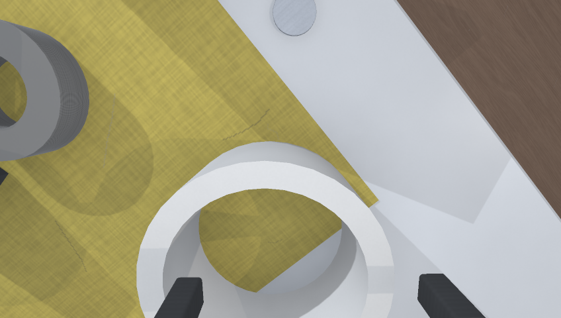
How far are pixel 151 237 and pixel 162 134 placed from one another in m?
0.059

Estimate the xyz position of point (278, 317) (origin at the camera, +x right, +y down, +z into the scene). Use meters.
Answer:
(-0.001, 0.078, 0.145)

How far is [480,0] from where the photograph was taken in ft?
2.797

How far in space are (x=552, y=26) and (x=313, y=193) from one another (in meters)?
1.174

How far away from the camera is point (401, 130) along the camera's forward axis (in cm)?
14.5

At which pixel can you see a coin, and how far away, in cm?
[294, 16], 13.3 cm

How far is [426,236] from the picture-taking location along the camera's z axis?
0.156m

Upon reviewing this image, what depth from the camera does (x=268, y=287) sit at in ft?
0.533

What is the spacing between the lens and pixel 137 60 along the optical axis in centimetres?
13.8

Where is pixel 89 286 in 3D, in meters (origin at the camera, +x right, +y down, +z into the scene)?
(-0.106, 0.071, 0.162)

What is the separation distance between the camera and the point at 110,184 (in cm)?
15.0

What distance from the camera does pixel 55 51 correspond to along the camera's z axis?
0.420 ft

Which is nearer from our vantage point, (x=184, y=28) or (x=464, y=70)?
(x=184, y=28)

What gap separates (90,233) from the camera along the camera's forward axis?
6.13 inches

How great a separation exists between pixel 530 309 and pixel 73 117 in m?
0.260

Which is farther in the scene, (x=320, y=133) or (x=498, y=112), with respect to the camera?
(x=498, y=112)

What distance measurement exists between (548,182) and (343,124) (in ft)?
3.874

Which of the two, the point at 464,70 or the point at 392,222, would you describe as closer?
the point at 392,222
